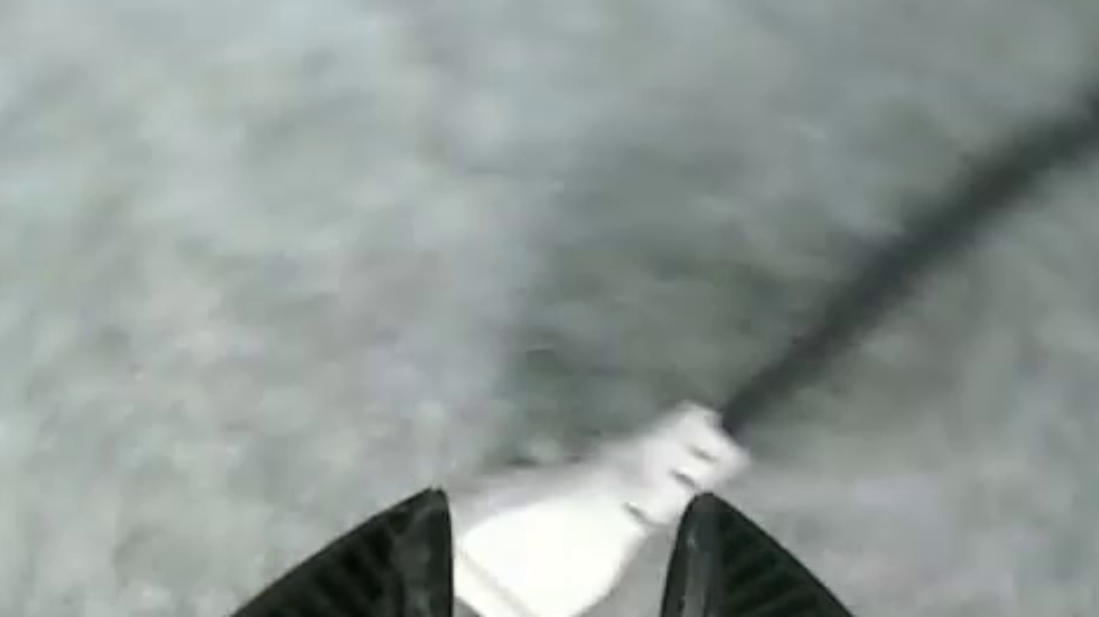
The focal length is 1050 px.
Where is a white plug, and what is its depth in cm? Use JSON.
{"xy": [550, 538], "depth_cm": 13.7}
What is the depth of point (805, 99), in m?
0.115
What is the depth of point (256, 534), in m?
0.148
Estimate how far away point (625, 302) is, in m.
0.129
